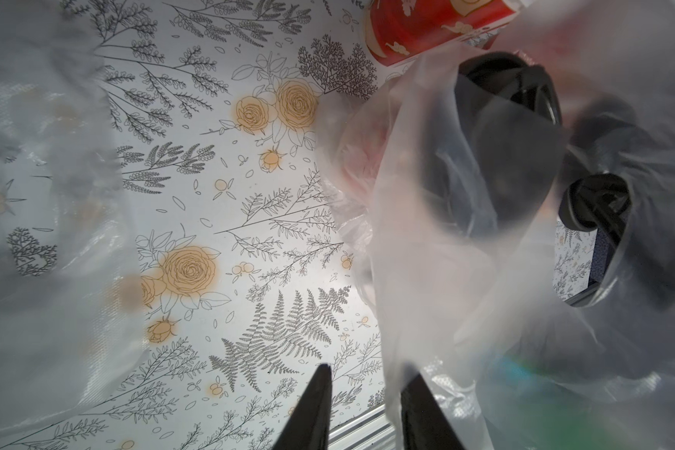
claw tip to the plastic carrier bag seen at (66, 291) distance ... 24.7 centimetres
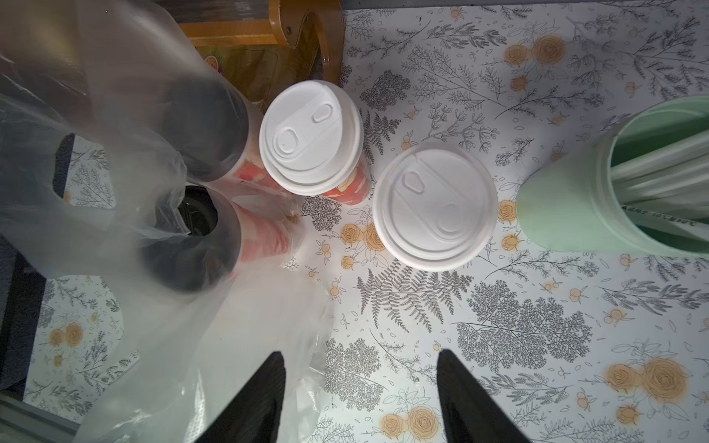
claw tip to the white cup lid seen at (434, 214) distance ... 11.0 centimetres
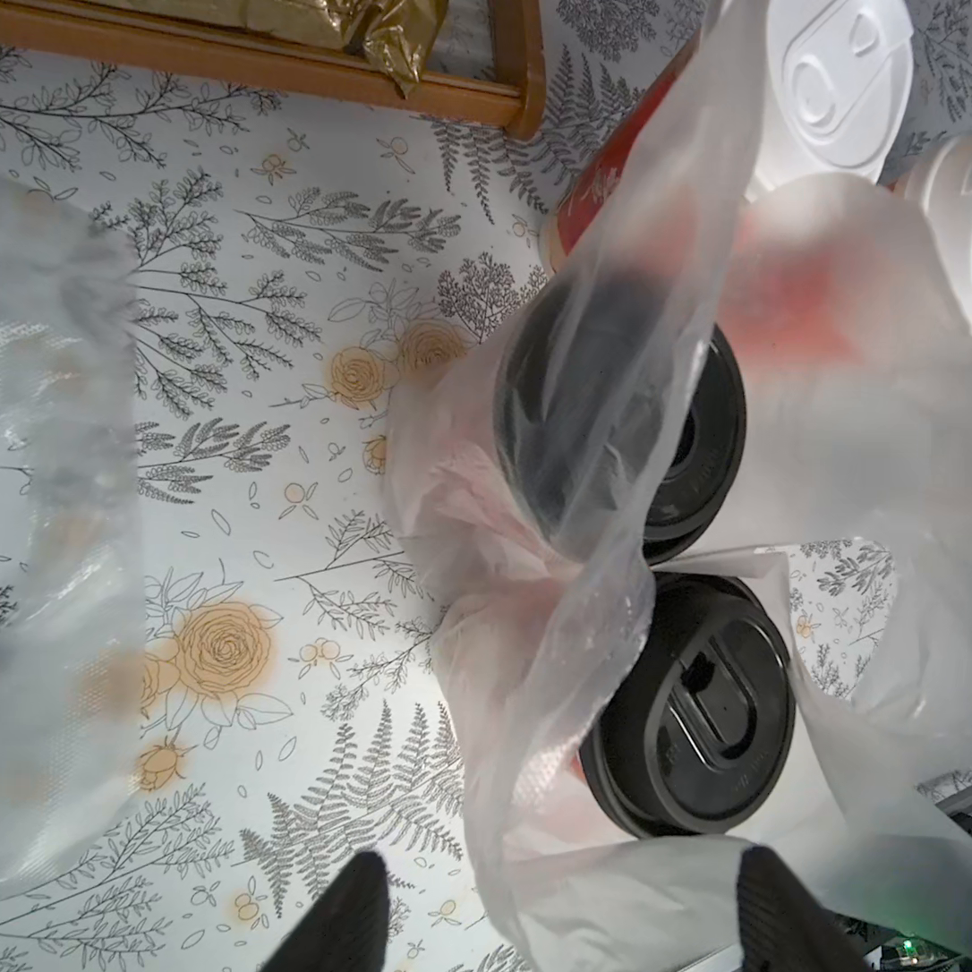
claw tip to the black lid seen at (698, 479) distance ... 12.3 centimetres
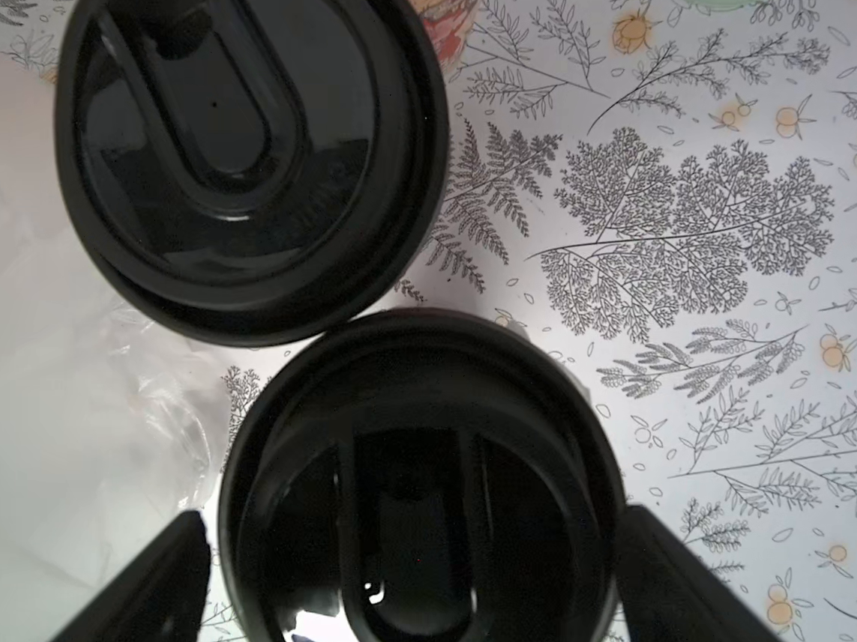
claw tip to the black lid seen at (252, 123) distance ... 8.0 centimetres
